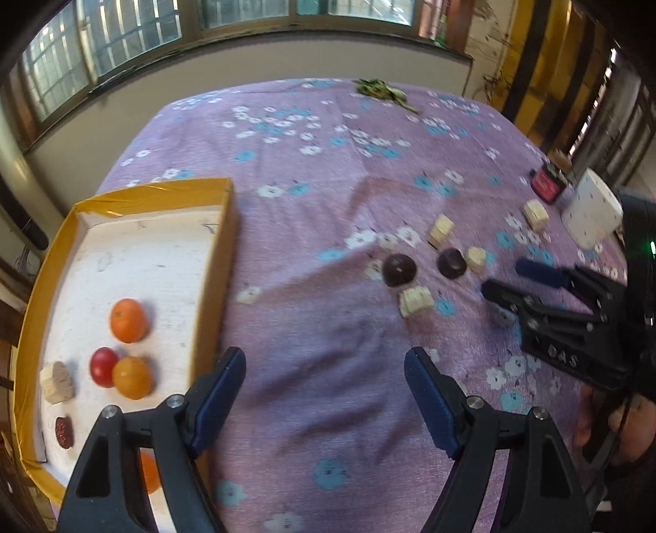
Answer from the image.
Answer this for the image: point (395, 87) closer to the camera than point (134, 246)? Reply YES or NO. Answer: NO
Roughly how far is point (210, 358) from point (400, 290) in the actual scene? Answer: 15.0 cm
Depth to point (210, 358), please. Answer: 14.8 cm
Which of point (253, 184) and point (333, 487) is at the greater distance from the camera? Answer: point (253, 184)
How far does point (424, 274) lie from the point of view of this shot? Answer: 20.1 cm
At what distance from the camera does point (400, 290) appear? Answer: 19.4 cm
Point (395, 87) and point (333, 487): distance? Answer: 68.7 cm
